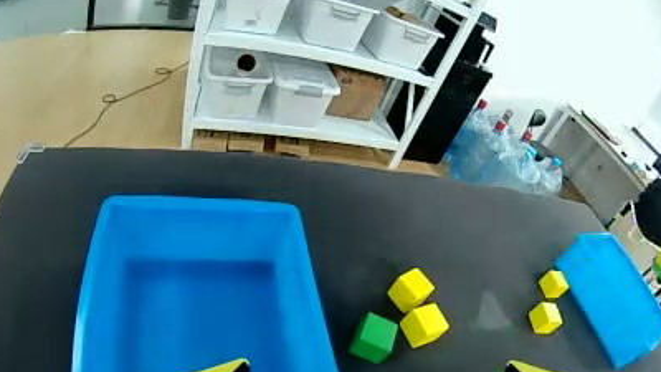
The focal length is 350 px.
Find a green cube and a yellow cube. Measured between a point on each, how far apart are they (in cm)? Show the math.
Green cube: pixel (372, 343), depth ≈ 28.5 cm
Yellow cube: pixel (423, 323), depth ≈ 31.9 cm
Gap across the image ≈ 4.9 cm
Depth gap = 31.9 - 28.5 = 3.4 cm
Straight-line distance = √(gap across the image² + depth gap²) = √(4.9² + 3.4²) = 6.0 cm
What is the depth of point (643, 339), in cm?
38.7
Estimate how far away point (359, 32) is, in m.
1.28
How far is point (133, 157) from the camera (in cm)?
33.8
